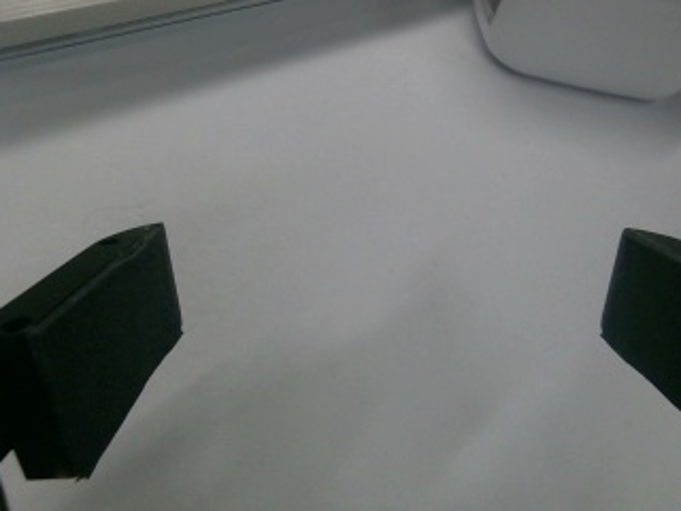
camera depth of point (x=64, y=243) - 5.6 inches.
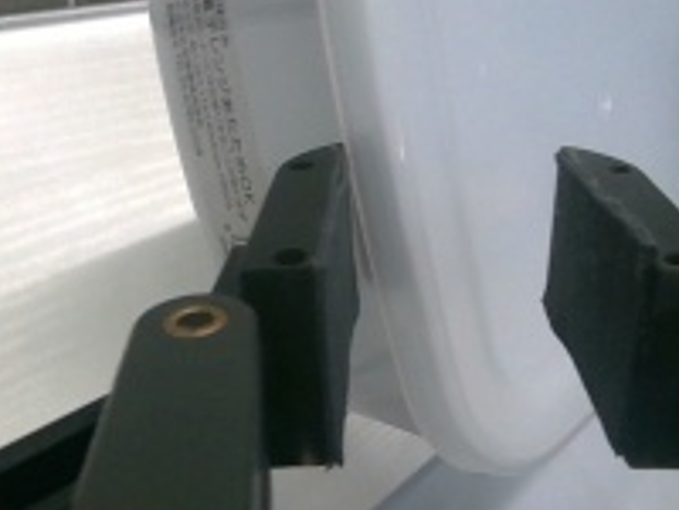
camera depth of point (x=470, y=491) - 15.7 inches.
